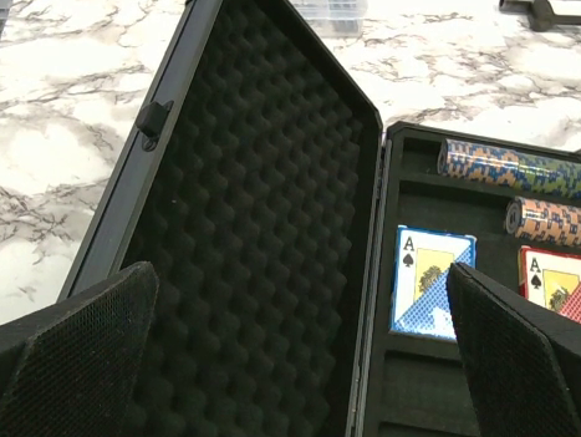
the spot at (528, 367) distance to camera:
90 millimetres.
viewer distance to the spot at (322, 55):
412 millimetres.
range to the spot at (485, 169):
435 millimetres.
shallower of the spot at (123, 155) and the spot at (128, 331):
The spot at (128, 331).
